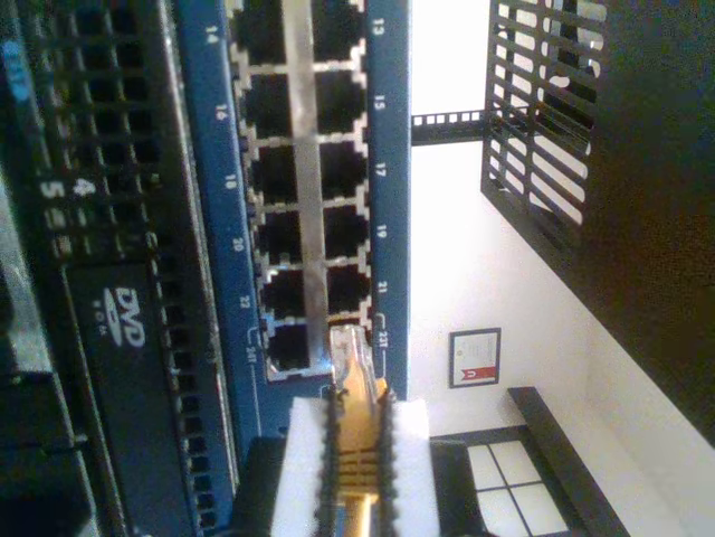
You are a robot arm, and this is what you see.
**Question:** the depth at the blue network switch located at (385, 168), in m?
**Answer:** 0.143 m

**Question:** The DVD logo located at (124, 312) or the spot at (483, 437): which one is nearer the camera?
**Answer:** the DVD logo located at (124, 312)

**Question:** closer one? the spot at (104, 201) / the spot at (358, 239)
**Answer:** the spot at (104, 201)

